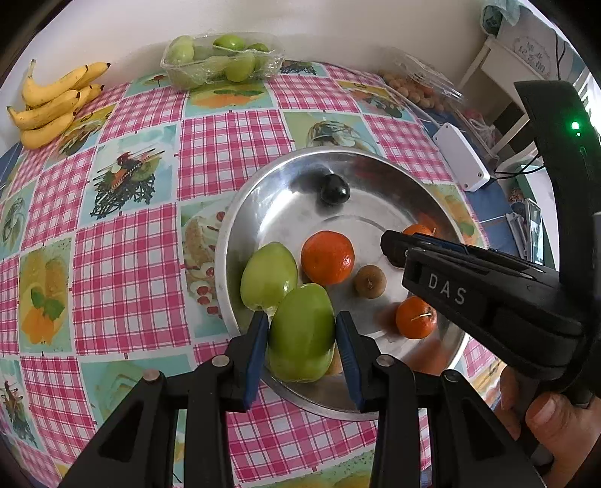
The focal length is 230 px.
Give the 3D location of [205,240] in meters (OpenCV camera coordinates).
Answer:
(-0.077, -0.004, 0.177)

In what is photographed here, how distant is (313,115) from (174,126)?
0.173 metres

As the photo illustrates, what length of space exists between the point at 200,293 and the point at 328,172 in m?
0.155

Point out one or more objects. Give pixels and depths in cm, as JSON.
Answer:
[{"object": "small brown fruit", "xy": [371, 281], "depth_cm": 16.8}, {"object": "steel bowl", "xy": [240, 211], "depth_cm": 16.0}, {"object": "white box", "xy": [461, 158], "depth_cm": 27.9}, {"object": "green fruit", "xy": [302, 333], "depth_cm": 10.5}]

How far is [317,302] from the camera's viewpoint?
115 mm

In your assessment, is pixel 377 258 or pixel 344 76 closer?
pixel 377 258

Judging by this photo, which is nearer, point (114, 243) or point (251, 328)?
point (251, 328)

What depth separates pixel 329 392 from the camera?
5.33 inches

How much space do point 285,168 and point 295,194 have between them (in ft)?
0.092

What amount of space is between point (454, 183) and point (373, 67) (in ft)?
1.045

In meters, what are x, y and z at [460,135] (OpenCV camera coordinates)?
(0.255, -0.178, 0.277)

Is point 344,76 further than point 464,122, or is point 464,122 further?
point 464,122

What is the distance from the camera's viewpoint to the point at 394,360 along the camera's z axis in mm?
72

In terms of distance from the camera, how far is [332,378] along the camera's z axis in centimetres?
15.1

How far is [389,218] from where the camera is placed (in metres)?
0.223

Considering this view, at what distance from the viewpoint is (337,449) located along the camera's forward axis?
0.416 ft

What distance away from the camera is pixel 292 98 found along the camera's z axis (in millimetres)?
273

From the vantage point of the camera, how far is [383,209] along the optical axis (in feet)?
0.740
